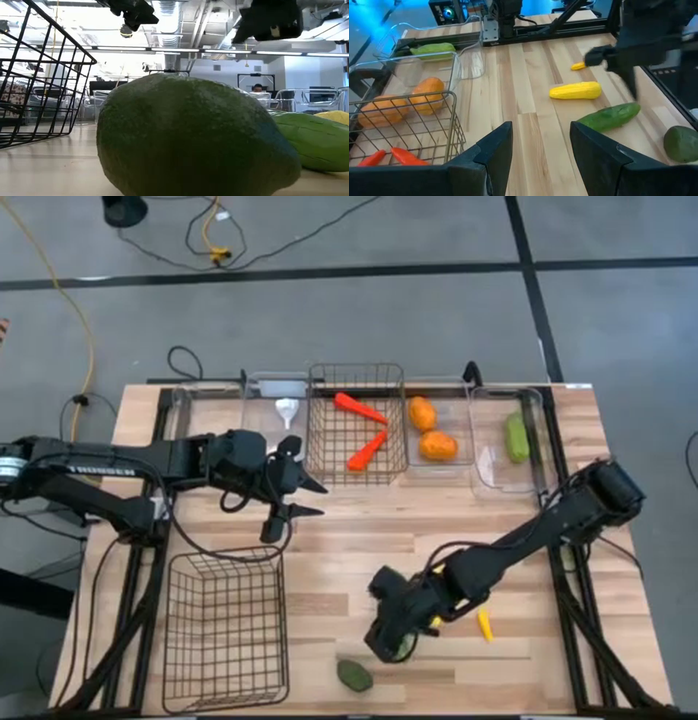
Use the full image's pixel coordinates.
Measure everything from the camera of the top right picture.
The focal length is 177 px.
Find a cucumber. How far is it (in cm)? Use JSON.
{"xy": [606, 116], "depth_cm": 35.5}
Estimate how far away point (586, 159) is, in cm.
8.3
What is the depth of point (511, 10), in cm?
53.6
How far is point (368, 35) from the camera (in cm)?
243.6
